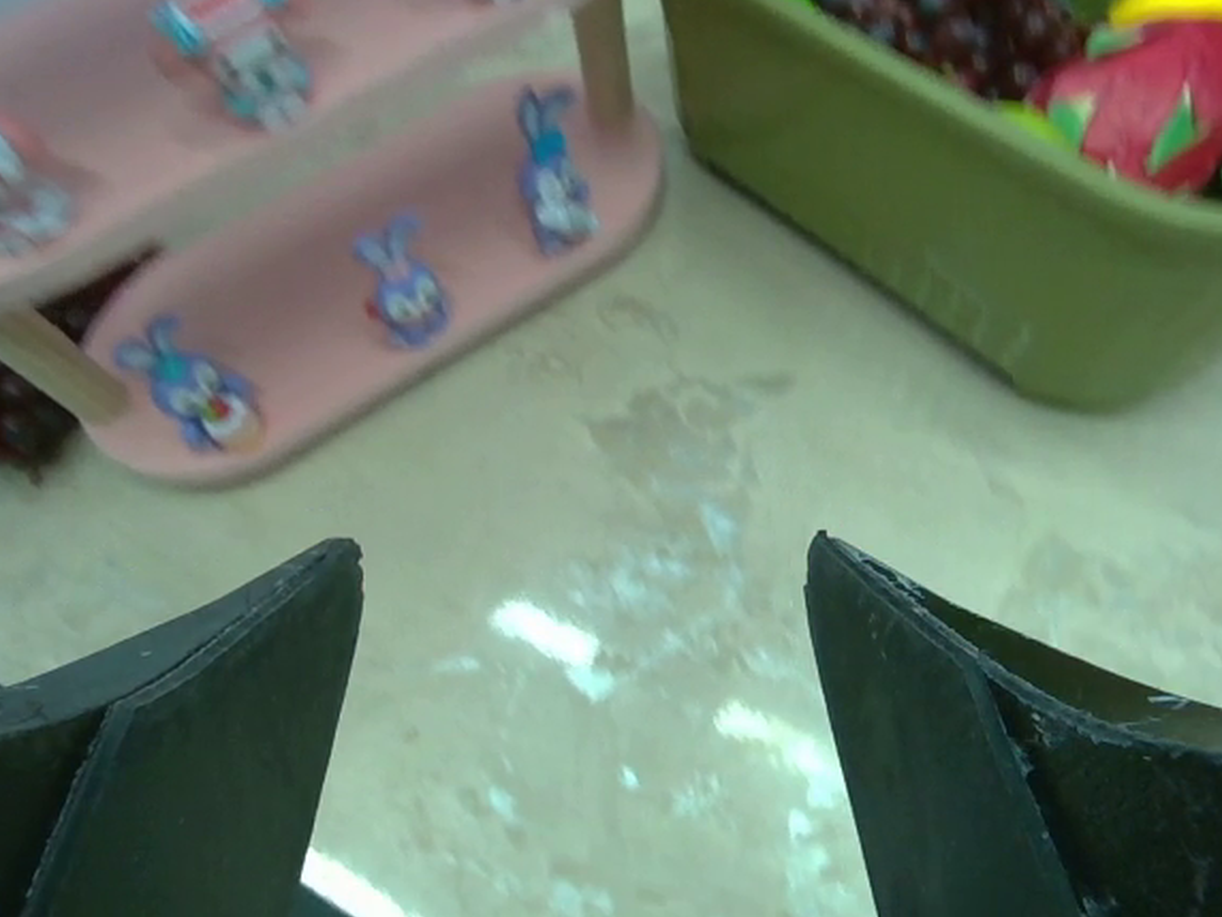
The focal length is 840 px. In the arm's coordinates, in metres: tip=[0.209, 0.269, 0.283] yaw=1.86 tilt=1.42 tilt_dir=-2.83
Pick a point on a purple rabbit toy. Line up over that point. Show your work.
Purple rabbit toy: at (554, 187)
Going straight down, the gripper lands at: (687, 797)
Error right in the picture ≈ -0.048 m
Error up in the picture ≈ 0.303 m
Picture right, in the arm's axes = (cos(yaw), sin(yaw)) = (cos(1.86), sin(1.86)) = (-0.285, 0.958)
Picture up, in the arm's axes = (-sin(yaw), cos(yaw)) = (-0.958, -0.285)
Move = error right · picture right + error up · picture up = -0.048 · (-0.285, 0.958) + 0.303 · (-0.958, -0.285) = (-0.277, -0.132) m
Target = tip + move = (0.209, 0.269) + (-0.277, -0.132) = (-0.068, 0.137) m
Distance to move = √((-0.277)² + (-0.132)²) = 0.307 m
Lined up to begin with (within 0.02 m)? 0.307 ≥ 0.02, so no
